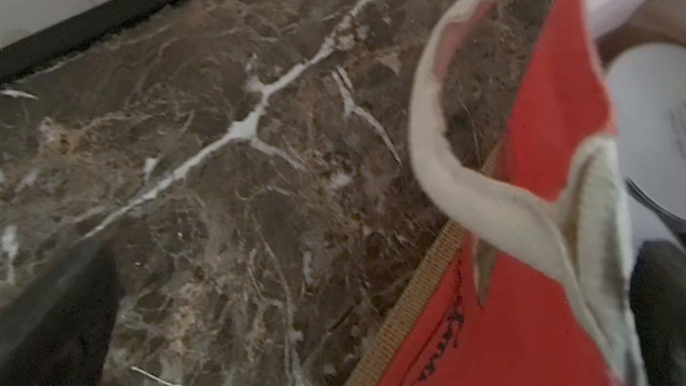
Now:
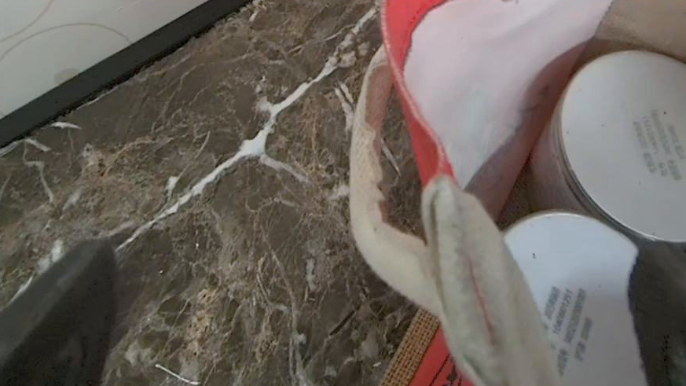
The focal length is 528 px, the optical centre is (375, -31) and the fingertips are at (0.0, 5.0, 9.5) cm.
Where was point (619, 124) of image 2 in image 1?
[655, 111]
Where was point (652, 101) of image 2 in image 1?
[683, 93]
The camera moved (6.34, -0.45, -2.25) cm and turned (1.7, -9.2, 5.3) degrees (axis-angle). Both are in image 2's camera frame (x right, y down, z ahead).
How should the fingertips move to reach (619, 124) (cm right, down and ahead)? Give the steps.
In image 1: (655, 111)
Lens distortion: small
Without the rotation = (655, 111) rotated by (-1.7, 9.2, -5.3) degrees = (793, 111)
Disparity in x = 793 - 619 = 174 px
Pixels from centre = 793 - 375 = 418 px
Depth = (focal length · move right - pixels from centre · move ahead) / disparity = (528 · 6.34 - 418 · (-2.25)) / 174 = (3347.52 - (-940.5)) / 174 = 4288.02 / 174 = 24.6 cm
Right of the camera ≈ 11.5 cm
Down from the camera ≈ 6.8 cm
From the fingertips = (right, down, depth) - fingertips = (11.5, 6.8, 24.6) - (0.0, 5.0, 9.5) = (11.5, 1.8, 15.1) cm
Between the fingers? no
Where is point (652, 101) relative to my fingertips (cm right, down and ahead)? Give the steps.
In image 1: (683, 93)
Lens distortion: small
Without the rotation = (683, 93) rotated by (-1.7, 9.2, -5.3) degrees = (825, 89)
Disparity in x = 825 - 652 = 173 px
Pixels from centre = 825 - 375 = 450 px
Depth = (focal length · move right - pixels from centre · move ahead) / disparity = (528 · 6.34 - 450 · (-2.25)) / 173 = (3347.52 - (-1012.5)) / 173 = 4360.02 / 173 = 25.2 cm
Right of the camera ≈ 13.3 cm
Down from the camera ≈ 5.9 cm
From the fingertips = (right, down, depth) - fingertips = (13.3, 5.9, 25.2) - (0.0, 5.0, 9.5) = (13.3, 0.9, 15.7) cm
Between the fingers? no
